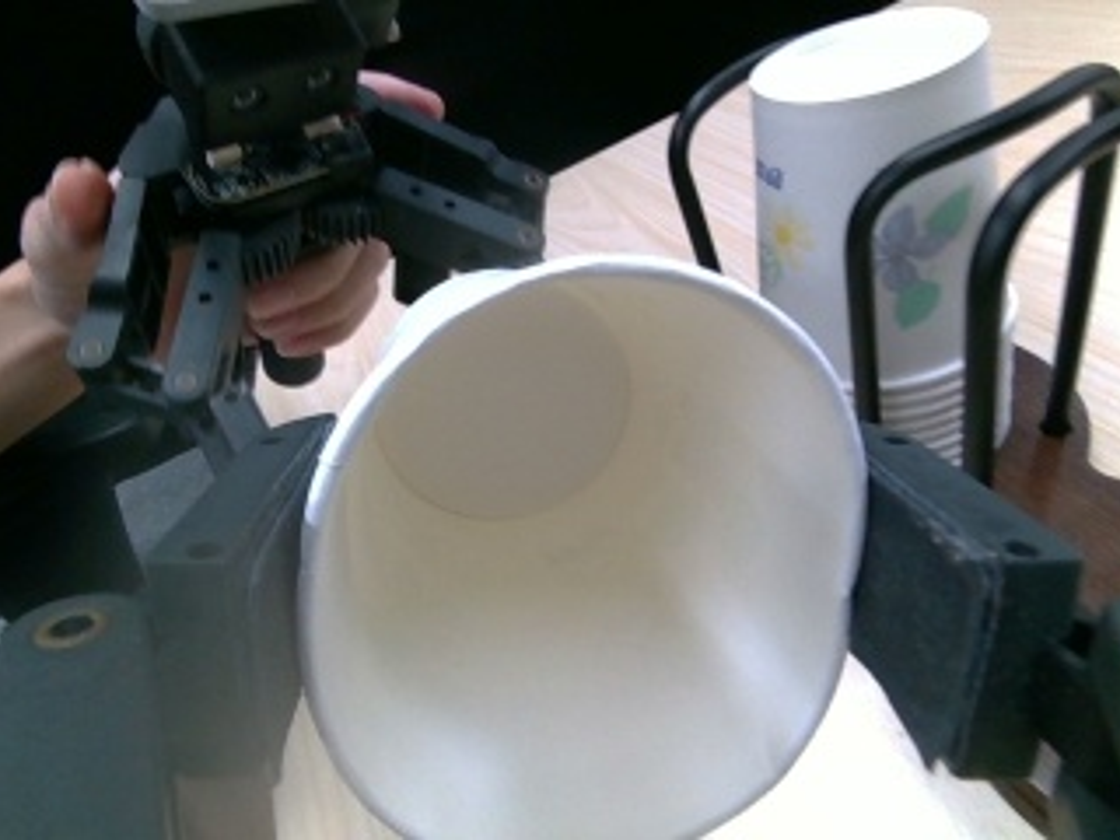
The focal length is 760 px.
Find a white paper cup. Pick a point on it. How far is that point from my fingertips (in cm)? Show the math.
Where the fingertips would meet: at (569, 463), depth ≈ 11.2 cm
White paper cup: at (586, 516), depth ≈ 14.2 cm
Forward = object depth − fingertip depth = 14.2 − 11.2 = 3.0 cm
Right of the fingertips ≈ 0.5 cm
Down from the fingertips ≈ 1.2 cm
Distance = √(forward² + right² + down²) = √(3.0² + 0.5² + 1.2²) = 3.3 cm
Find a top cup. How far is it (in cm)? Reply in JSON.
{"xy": [873, 82], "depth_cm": 17.2}
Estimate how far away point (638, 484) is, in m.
0.135
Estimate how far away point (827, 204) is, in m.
0.186
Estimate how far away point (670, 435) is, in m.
0.126
